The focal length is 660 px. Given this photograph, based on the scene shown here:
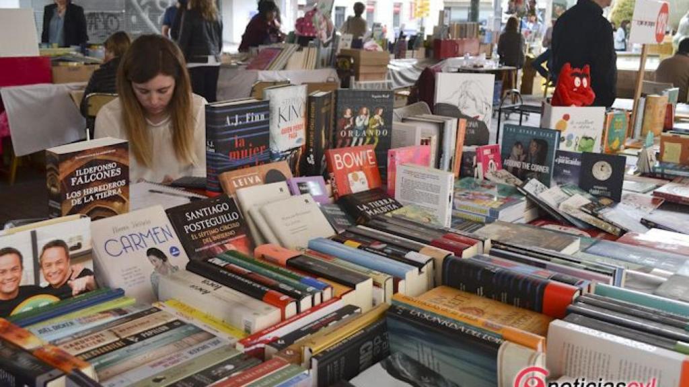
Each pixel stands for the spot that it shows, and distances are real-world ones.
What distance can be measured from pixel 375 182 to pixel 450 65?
22.7ft

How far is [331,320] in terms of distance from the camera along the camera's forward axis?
1.21 metres

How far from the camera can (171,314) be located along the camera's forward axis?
1.22 metres

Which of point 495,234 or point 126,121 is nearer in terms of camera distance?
point 495,234

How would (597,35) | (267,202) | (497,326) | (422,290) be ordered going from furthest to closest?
(597,35), (267,202), (422,290), (497,326)

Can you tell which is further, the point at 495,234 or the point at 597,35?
the point at 597,35

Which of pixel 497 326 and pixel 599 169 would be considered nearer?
pixel 497 326

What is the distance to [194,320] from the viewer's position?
1229 mm

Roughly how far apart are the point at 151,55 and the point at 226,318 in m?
1.58

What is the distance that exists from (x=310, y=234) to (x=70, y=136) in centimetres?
418

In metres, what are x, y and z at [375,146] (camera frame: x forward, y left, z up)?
(2.40, -0.11, 0.17)

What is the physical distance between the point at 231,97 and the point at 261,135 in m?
4.37

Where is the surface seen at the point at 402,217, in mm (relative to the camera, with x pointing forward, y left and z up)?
(1810, -158, -66)

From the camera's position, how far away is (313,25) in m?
6.39

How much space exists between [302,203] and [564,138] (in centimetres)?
167

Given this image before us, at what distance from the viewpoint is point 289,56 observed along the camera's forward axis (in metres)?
6.16

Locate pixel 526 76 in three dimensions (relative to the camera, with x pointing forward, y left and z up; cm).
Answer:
(1204, -333, 214)

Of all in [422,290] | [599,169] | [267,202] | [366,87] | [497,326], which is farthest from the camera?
[366,87]

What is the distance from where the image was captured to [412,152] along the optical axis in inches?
90.1

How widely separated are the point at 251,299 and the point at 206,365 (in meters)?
0.21

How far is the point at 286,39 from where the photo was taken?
7.08m

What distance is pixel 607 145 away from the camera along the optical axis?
11.9ft

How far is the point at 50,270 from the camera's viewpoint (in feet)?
4.19
